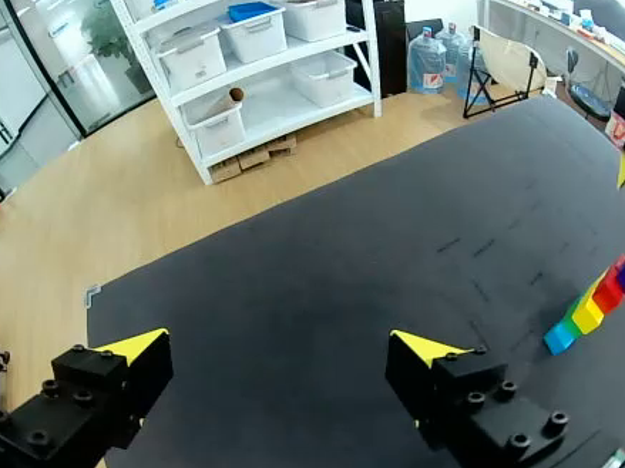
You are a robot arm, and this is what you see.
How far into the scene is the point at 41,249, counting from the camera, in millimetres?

Somewhere near 1469 mm.

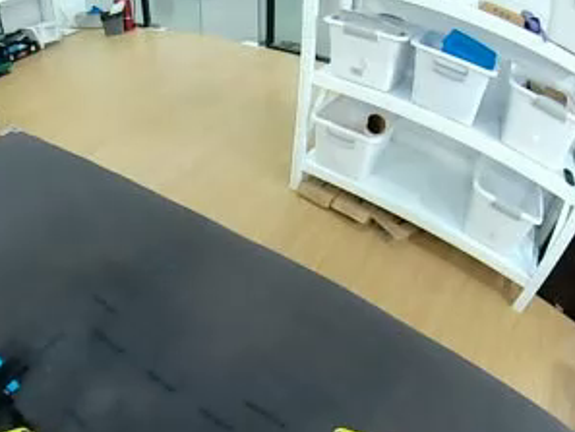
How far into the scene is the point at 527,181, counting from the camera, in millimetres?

Somewhere near 1445 mm.

